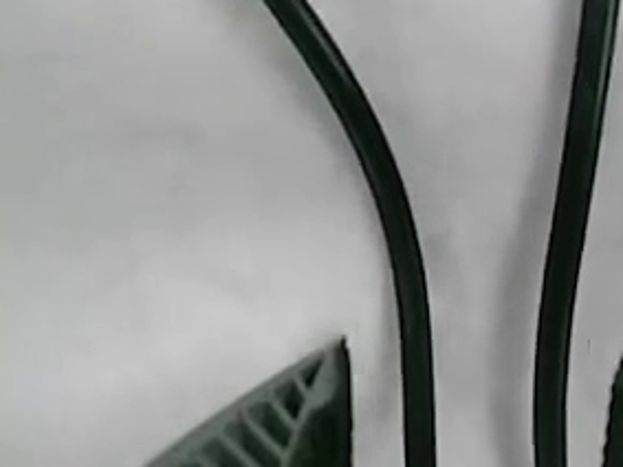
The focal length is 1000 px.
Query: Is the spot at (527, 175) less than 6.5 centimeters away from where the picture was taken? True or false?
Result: false
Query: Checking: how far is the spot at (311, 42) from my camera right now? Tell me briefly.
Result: The camera is 13.1 centimeters from the spot at (311, 42).
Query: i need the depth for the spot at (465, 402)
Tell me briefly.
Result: It's 15.7 centimeters away.
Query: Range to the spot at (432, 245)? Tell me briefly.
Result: The spot at (432, 245) sits about 14.6 centimeters away.
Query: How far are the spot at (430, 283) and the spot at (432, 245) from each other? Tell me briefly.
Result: ~0.6 centimeters
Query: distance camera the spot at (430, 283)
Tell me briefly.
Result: Around 14.9 centimeters.
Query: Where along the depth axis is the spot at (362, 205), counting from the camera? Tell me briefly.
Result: 14.5 centimeters.
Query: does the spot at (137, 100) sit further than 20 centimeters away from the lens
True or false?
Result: false
